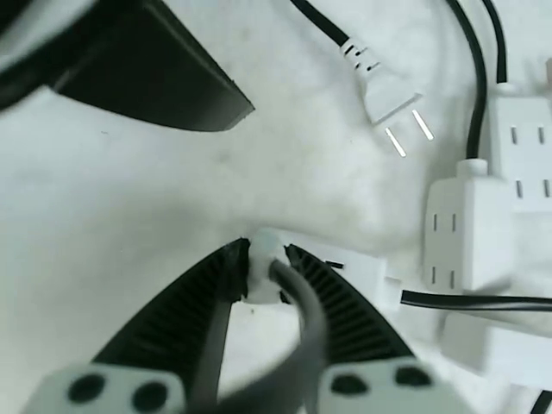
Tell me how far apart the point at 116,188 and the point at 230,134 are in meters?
0.054

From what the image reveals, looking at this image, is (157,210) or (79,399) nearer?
(79,399)

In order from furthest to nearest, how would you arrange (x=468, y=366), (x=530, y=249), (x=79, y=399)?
1. (x=530, y=249)
2. (x=468, y=366)
3. (x=79, y=399)

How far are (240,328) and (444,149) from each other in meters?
0.126

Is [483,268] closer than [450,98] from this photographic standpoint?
Yes

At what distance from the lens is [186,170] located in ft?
0.559

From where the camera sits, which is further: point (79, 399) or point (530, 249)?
point (530, 249)

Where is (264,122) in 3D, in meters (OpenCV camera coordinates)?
(-0.003, -0.036, 0.178)

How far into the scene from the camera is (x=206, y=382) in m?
0.089

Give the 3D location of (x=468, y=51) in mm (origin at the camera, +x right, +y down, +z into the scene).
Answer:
(99, -75, 197)

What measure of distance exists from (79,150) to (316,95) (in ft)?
0.352

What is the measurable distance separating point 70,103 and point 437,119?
16.8cm

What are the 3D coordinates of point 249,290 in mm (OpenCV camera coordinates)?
(-7, 29, 130)

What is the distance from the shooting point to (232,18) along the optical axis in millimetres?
182

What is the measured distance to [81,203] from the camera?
163 millimetres

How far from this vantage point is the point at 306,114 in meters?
0.181

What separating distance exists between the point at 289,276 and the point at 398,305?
7.2 cm

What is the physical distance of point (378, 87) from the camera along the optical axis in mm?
172

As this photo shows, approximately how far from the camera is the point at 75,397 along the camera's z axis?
72mm

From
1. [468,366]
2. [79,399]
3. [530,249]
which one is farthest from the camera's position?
[530,249]

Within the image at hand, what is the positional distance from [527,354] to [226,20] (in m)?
0.185

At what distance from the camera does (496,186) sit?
0.538 feet

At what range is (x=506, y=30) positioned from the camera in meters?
0.193
